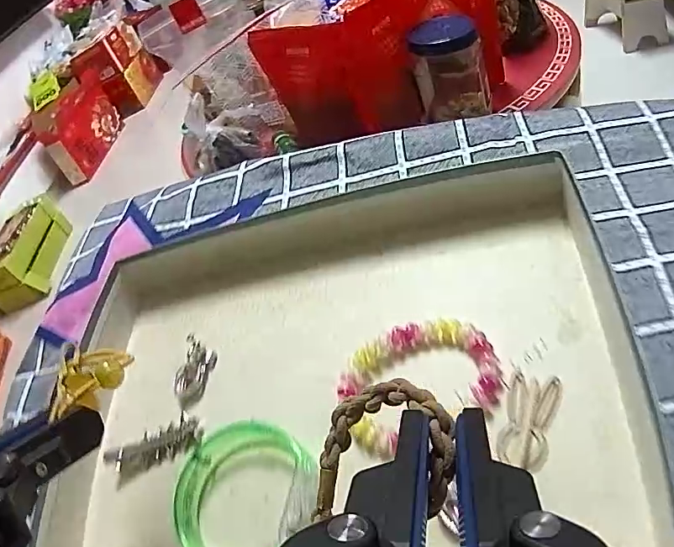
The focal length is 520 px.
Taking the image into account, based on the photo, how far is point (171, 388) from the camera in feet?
0.93

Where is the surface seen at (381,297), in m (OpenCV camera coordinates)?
(0.023, 0.012, 0.266)

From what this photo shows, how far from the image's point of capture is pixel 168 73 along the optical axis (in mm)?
2585

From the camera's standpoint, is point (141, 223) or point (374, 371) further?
point (141, 223)

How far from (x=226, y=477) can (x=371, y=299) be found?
0.12 meters

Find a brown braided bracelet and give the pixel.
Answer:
(379, 396)

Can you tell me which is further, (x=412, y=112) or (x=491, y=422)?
(x=412, y=112)

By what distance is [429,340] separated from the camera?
23.4 cm

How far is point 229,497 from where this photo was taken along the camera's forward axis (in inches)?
8.73

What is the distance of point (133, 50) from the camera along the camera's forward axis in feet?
7.61

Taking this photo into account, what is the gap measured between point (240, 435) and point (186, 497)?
0.04 meters

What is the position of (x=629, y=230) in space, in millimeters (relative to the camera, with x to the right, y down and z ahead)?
(151, -24, 238)

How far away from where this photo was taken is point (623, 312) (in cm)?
17.6

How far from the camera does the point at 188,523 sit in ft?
0.70

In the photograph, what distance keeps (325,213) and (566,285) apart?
135 mm

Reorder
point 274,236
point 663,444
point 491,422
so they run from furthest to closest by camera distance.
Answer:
point 274,236
point 491,422
point 663,444

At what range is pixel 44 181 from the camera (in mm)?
1952

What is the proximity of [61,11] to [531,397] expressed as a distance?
322.9 centimetres
